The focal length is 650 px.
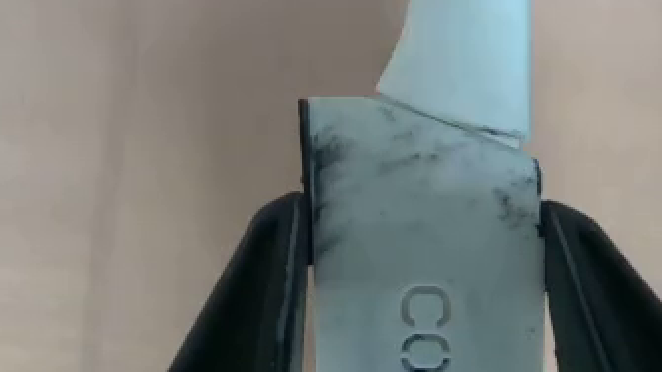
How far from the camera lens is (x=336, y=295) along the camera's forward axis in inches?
4.88

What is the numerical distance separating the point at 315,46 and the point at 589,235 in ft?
0.568

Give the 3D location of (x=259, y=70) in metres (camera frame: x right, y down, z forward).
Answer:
(-0.027, -0.045, 0.263)

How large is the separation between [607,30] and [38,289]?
0.241 metres

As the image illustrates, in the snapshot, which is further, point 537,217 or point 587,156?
point 587,156

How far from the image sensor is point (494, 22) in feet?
0.406

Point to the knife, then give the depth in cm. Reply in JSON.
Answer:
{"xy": [430, 339], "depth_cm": 12.2}

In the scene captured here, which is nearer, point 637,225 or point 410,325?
point 410,325

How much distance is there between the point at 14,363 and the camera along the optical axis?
0.237 metres

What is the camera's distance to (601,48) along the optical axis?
0.260 m

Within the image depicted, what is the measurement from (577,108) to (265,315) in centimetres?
19.8

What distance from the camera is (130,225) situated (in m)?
0.249

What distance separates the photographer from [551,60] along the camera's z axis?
26.0 centimetres

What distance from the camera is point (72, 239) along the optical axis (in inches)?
9.75

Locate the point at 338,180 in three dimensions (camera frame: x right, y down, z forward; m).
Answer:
(0.002, -0.001, 0.125)

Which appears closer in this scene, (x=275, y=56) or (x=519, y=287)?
(x=519, y=287)

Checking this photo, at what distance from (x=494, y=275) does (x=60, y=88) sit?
202 millimetres

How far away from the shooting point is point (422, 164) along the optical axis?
122 mm
